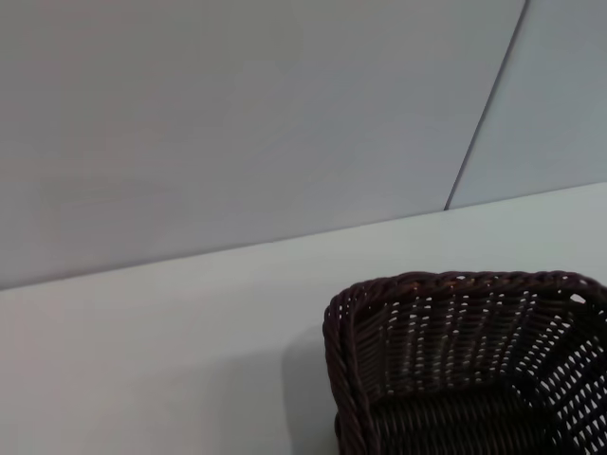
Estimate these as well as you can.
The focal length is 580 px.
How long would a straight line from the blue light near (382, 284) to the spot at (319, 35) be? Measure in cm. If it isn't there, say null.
null
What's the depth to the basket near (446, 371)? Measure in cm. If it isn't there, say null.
39.8 cm.
